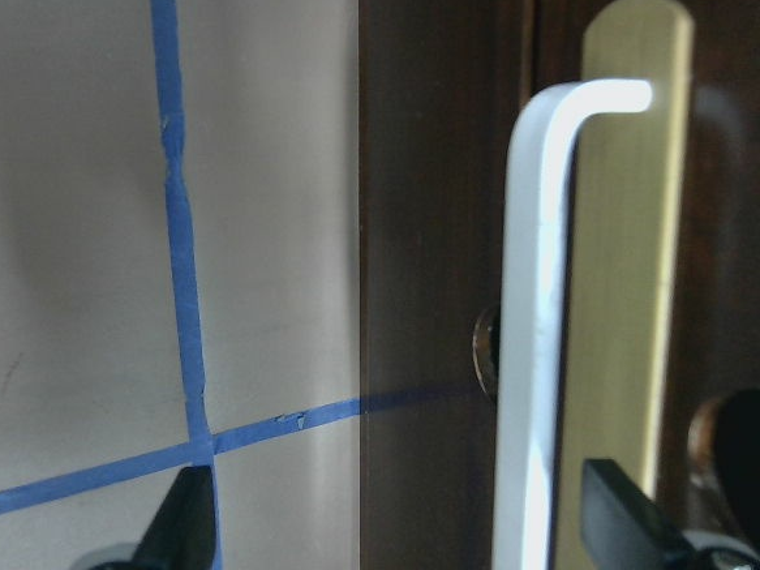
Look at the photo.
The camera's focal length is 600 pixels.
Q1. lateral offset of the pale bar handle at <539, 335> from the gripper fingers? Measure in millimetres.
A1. right 37 mm

